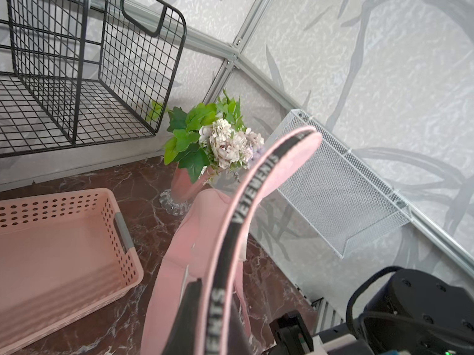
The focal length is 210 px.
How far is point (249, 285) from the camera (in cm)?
59.2
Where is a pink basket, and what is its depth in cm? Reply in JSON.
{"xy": [17, 265], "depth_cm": 36.7}
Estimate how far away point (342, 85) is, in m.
0.557
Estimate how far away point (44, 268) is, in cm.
38.3
